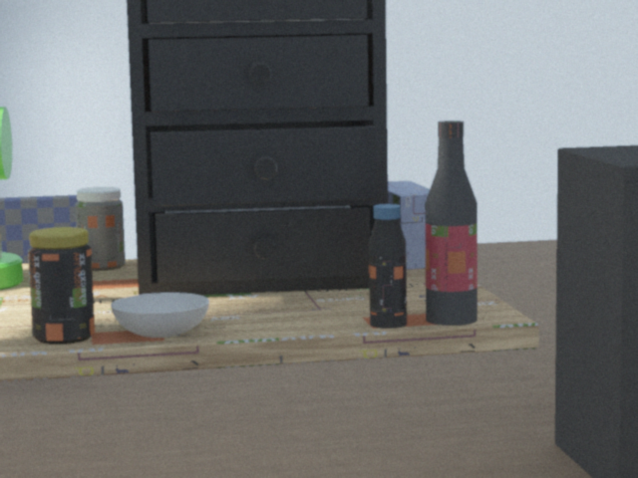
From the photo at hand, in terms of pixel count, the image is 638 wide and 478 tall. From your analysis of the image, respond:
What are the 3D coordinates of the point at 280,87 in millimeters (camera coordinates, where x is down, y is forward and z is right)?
(-191, 1731, -48)

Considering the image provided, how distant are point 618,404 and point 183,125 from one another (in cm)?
151.9

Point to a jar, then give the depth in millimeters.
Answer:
(103, 225), 1940 millimeters

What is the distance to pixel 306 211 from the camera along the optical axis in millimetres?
1760

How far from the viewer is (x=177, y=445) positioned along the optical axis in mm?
3565

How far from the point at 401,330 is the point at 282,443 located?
2058mm

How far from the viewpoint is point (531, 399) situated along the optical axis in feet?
12.858

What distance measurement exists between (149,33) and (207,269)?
30.6 centimetres

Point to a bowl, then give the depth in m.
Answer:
[159,321], 1.513 m

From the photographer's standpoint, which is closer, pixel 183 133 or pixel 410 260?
pixel 183 133

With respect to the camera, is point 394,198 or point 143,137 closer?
point 143,137

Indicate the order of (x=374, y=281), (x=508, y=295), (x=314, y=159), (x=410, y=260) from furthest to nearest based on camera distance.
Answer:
(x=508, y=295) > (x=410, y=260) > (x=314, y=159) > (x=374, y=281)

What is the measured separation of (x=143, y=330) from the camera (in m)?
1.525

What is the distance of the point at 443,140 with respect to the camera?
156.0 centimetres

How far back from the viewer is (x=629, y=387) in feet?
10.019

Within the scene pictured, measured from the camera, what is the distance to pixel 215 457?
3463mm

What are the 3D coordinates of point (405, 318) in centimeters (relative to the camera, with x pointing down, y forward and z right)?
(9.1, 157.6, 9.9)

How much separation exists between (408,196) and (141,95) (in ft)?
1.338

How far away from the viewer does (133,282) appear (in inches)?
73.58
